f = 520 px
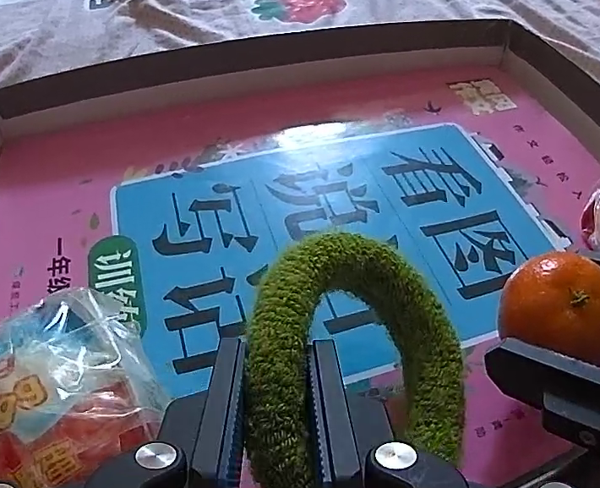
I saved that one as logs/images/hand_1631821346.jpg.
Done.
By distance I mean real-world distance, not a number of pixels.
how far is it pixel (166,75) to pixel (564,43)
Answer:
About 0.274 meters
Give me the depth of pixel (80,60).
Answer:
About 0.285 meters
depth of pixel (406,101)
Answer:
About 0.259 meters
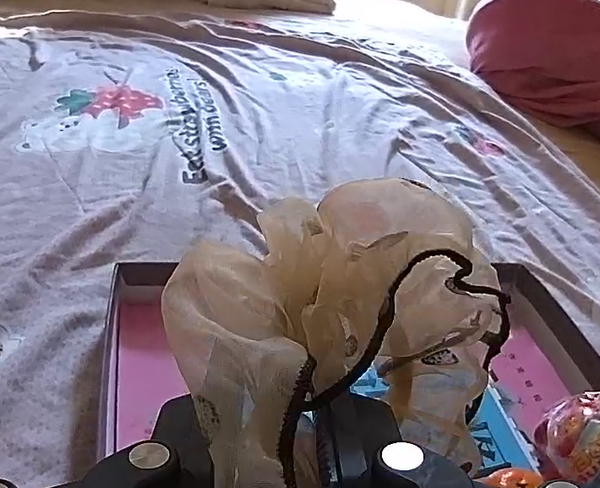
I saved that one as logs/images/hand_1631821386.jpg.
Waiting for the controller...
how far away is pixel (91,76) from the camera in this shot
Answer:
About 0.571 meters
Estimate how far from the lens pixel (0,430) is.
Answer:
About 0.220 meters
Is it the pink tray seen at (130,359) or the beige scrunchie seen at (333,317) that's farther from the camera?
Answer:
The pink tray
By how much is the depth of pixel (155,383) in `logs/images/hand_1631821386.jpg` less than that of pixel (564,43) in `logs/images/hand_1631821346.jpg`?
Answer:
0.048 meters
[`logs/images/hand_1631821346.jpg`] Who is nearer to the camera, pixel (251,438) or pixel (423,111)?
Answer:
Pixel (251,438)
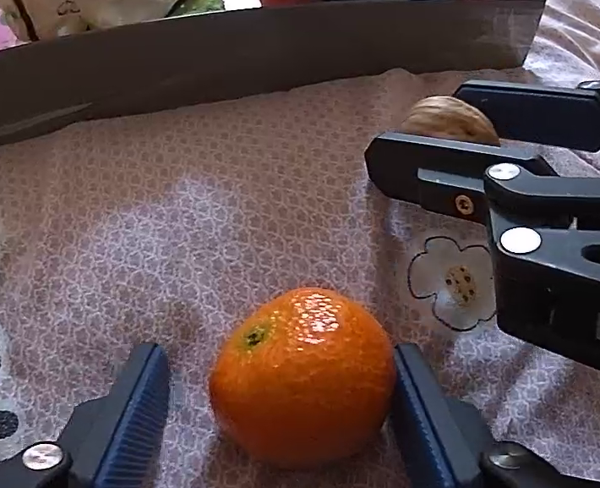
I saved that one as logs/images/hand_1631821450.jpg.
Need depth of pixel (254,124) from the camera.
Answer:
About 0.173 meters
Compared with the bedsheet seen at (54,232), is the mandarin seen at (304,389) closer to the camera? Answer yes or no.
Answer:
Yes
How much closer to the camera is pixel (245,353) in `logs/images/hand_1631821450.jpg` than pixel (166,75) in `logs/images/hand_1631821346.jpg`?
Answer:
0.142 meters
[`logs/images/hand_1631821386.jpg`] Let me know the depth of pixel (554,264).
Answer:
About 0.446 meters
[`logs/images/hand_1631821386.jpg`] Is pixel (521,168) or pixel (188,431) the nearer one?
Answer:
Pixel (188,431)
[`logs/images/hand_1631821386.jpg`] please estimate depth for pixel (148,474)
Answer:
About 0.074 meters
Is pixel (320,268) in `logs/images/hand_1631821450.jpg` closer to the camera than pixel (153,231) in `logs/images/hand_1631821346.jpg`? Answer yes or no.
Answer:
Yes
